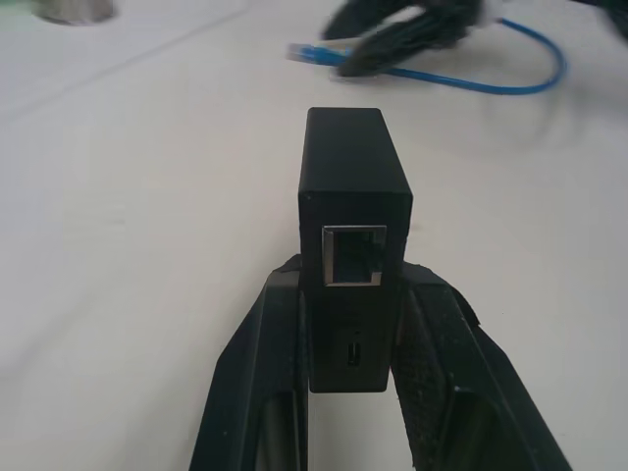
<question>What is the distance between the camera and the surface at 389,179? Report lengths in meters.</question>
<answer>The camera is 0.073 m from the surface at 389,179.</answer>
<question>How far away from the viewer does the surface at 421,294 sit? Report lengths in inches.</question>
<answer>Close to 2.9 in.</answer>
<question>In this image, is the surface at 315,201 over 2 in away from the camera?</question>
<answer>yes</answer>
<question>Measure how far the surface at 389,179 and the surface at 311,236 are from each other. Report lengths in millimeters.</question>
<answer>Just about 18 mm.</answer>
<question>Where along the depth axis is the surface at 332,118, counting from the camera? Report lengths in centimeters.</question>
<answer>About 10.1 cm from the camera.</answer>
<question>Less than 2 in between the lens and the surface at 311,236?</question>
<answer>no</answer>
